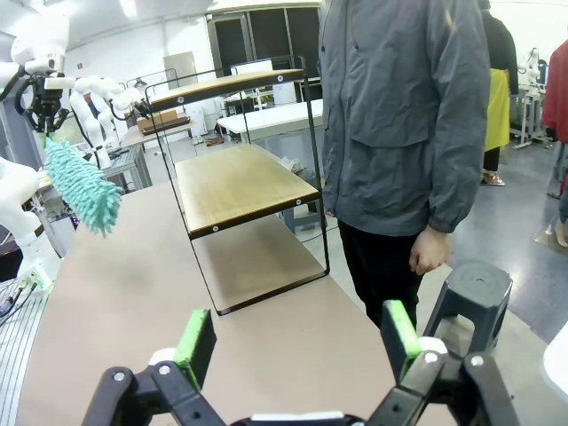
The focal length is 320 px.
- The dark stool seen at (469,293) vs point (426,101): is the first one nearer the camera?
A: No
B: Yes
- A
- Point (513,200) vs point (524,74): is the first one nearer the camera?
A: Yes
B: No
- A
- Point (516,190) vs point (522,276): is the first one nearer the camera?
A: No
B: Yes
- A
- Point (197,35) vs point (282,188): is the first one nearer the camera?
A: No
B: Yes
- A
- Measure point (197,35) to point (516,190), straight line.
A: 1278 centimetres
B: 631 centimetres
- B
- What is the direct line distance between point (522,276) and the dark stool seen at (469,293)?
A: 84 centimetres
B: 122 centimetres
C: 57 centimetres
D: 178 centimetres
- A
